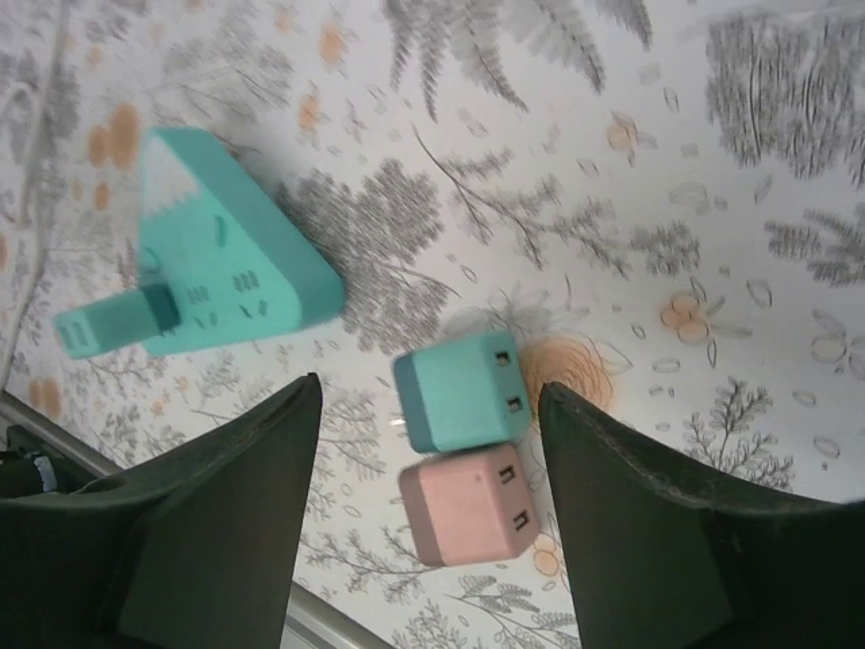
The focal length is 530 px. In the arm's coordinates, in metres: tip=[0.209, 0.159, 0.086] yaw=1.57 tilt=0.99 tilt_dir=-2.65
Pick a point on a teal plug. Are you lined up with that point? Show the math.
Teal plug: at (461, 388)
Going straight down, the gripper lands at: (541, 366)
Gap right in the picture ≈ -0.020 m
Gap up in the picture ≈ -0.007 m
Picture right, in the arm's axes = (cos(yaw), sin(yaw)) = (cos(1.57), sin(1.57)) = (0.001, 1.000)
Picture up, in the arm's axes = (-sin(yaw), cos(yaw)) = (-1.000, 0.001)
Move = gap right × picture right + gap up × picture up = -0.020 × (0.001, 1.000) + (-0.007) × (-1.000, 0.001) = (0.007, -0.020) m
New position = tip + move = (0.209, 0.159) + (0.007, -0.020) = (0.216, 0.139) m
Distance to move = √(0.007² + (-0.020)²) = 0.021 m
Lined up (within 0.02 m)? 0.021 ≥ 0.02, so no
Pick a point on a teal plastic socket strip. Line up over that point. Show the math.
Teal plastic socket strip: at (230, 273)
Going straight down, the gripper lands at: (541, 366)
Gap right in the picture ≈ -0.148 m
Gap up in the picture ≈ 0.039 m
Picture right, in the arm's axes = (cos(yaw), sin(yaw)) = (cos(1.57), sin(1.57)) = (0.001, 1.000)
Picture up, in the arm's axes = (-sin(yaw), cos(yaw)) = (-1.000, 0.001)
Move = gap right × picture right + gap up × picture up = -0.148 × (0.001, 1.000) + 0.039 × (-1.000, 0.001) = (-0.039, -0.148) m
New position = tip + move = (0.209, 0.159) + (-0.039, -0.148) = (0.170, 0.011) m
Distance to move = √((-0.039)² + (-0.148)²) = 0.153 m
Lined up before moving (within 0.02 m)? 0.153 ≥ 0.02, so no
